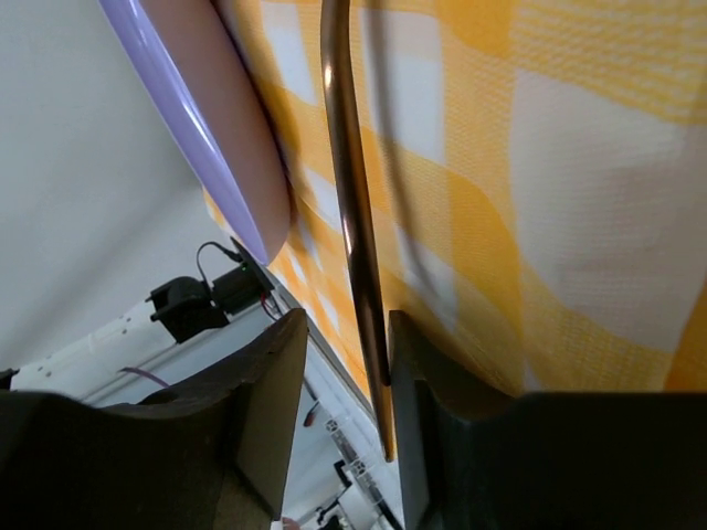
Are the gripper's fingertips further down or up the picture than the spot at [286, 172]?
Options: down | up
down
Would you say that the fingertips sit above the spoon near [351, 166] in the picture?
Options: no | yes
no
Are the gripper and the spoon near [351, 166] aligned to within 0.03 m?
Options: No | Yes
No
